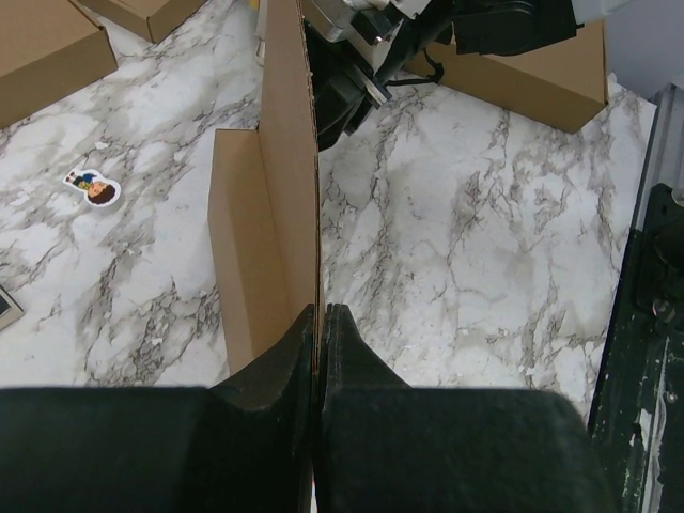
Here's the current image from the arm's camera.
3D distance between point column 9, row 252 and point column 148, row 364:
155 millimetres.
depth at point column 666, row 179:
574 millimetres.
which nearer point column 259, row 248 or point column 8, row 350:
Point column 259, row 248.
point column 148, row 364/point column 466, row 384 farther from lens:
Point column 466, row 384.
depth of point column 9, row 252:
354 millimetres.
